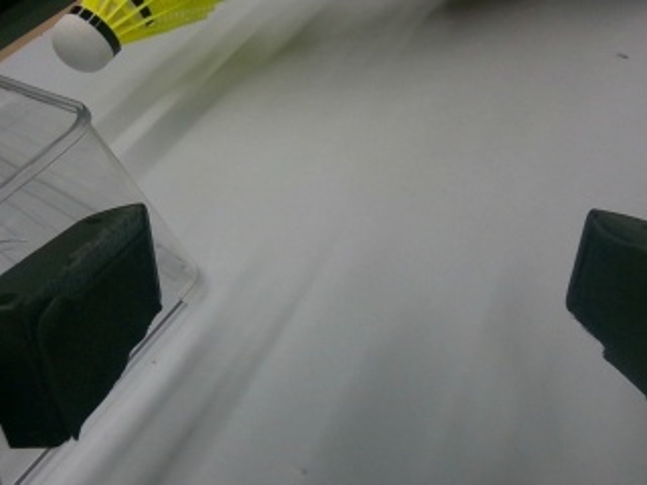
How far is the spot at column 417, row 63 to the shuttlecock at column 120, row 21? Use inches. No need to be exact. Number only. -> 6
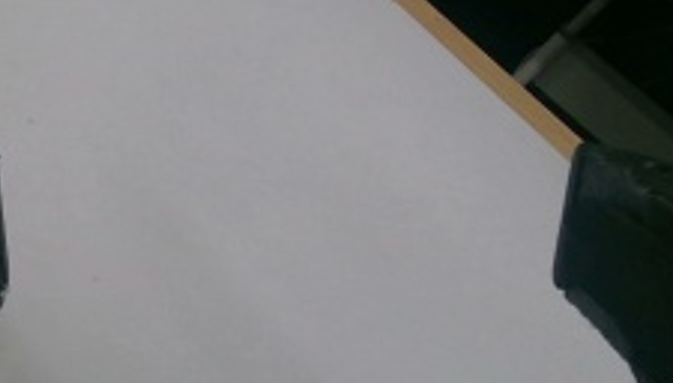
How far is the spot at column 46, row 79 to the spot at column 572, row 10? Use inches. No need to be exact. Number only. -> 62
